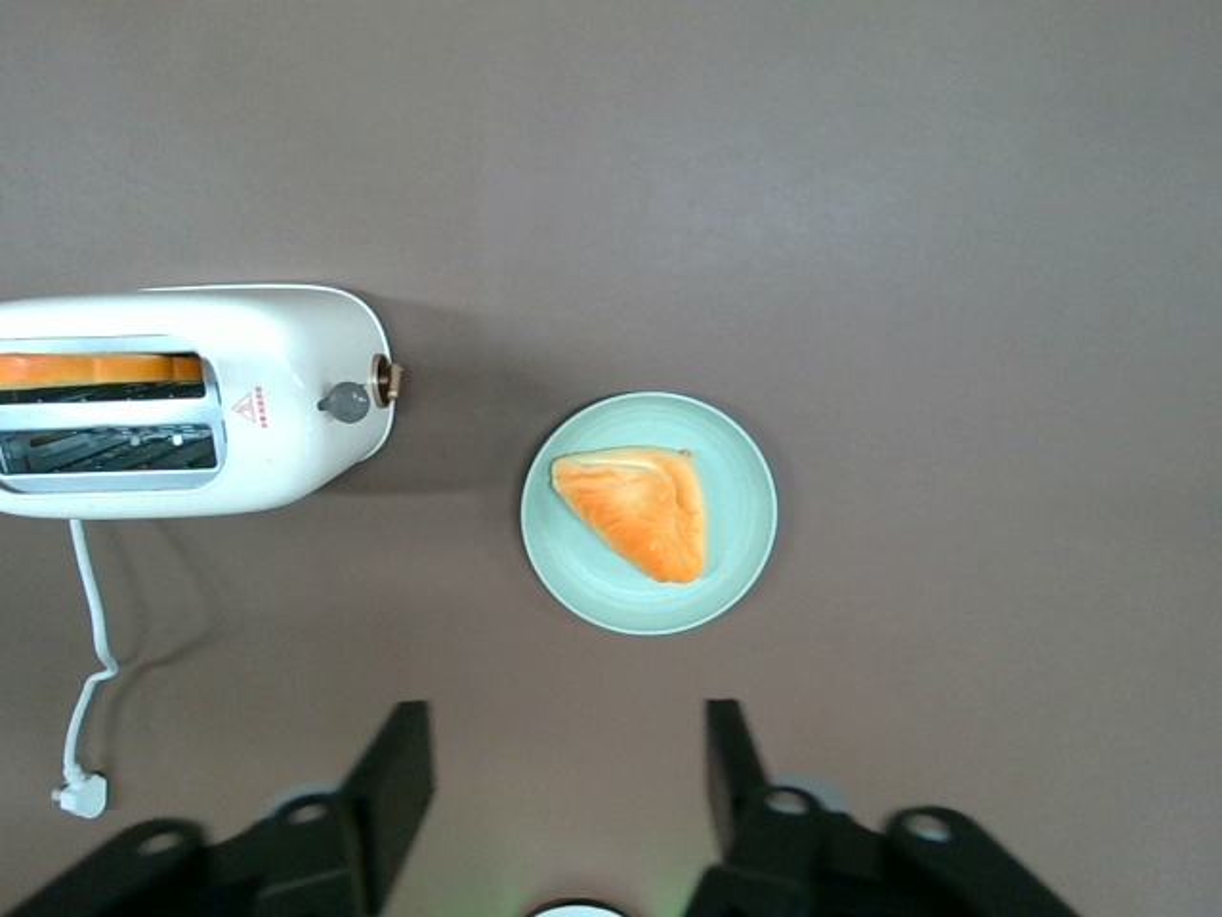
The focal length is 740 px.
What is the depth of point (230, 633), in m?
0.63
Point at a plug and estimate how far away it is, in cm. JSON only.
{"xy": [83, 801], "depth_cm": 64.2}
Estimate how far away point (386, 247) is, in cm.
55.2
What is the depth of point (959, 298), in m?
0.56
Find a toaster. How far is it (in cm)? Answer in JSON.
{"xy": [176, 400], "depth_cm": 42.3}
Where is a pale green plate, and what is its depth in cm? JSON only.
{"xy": [596, 583], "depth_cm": 60.8}
